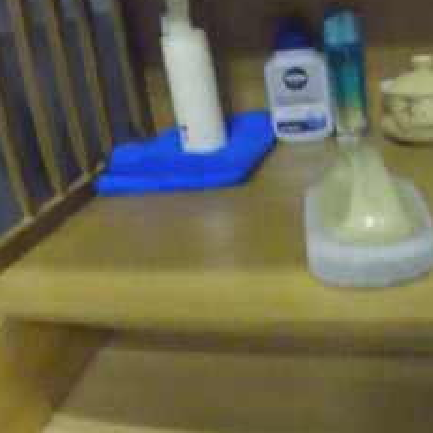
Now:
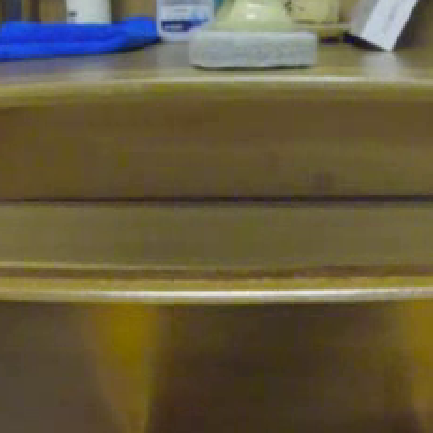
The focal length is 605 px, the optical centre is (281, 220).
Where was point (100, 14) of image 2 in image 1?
[212, 130]
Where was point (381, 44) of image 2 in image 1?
out of view
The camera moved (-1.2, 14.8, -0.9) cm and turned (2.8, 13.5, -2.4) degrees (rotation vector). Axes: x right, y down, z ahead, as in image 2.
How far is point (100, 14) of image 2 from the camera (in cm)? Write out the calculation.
In image 1: (212, 130)
Lens distortion: too large to triangulate
Depth: about 53.5 cm
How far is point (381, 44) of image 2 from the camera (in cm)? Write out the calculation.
In image 1: out of view, so can't triangulate
Depth: about 47.6 cm
